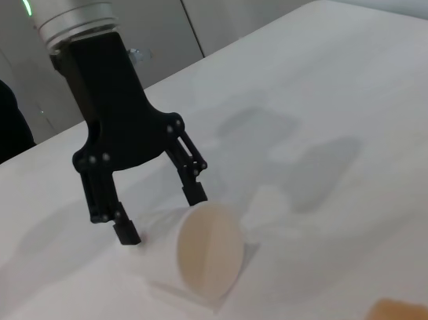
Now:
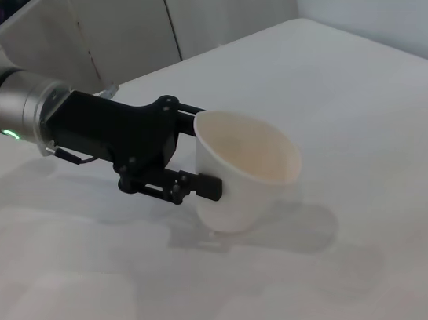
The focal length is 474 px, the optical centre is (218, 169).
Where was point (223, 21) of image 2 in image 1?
[241, 13]
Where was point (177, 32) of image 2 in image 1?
[196, 29]
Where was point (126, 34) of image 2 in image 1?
[147, 37]
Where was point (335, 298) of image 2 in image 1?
[379, 269]
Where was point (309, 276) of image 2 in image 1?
[350, 250]
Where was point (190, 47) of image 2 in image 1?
[210, 42]
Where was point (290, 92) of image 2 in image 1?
[314, 75]
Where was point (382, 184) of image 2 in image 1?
[416, 155]
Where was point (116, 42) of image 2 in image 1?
[138, 46]
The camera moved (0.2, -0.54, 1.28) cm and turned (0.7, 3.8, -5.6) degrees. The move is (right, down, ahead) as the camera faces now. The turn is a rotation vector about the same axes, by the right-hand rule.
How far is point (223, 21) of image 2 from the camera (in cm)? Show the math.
Same point in image 1: (241, 13)
Lens distortion: small
Corrected for the turn = (241, 13) rotated by (-0.7, -3.8, 5.6) degrees = (224, 21)
Shift in x = 224 - 223 = 1 px, too small to triangulate
Estimated depth ≈ 140.5 cm
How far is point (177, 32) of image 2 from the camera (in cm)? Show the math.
Same point in image 1: (196, 29)
Lens distortion: small
Corrected for the turn = (196, 29) rotated by (-0.7, -3.8, 5.6) degrees = (178, 32)
Shift in x = 178 - 177 = 1 px, too small to triangulate
Estimated depth ≈ 172.1 cm
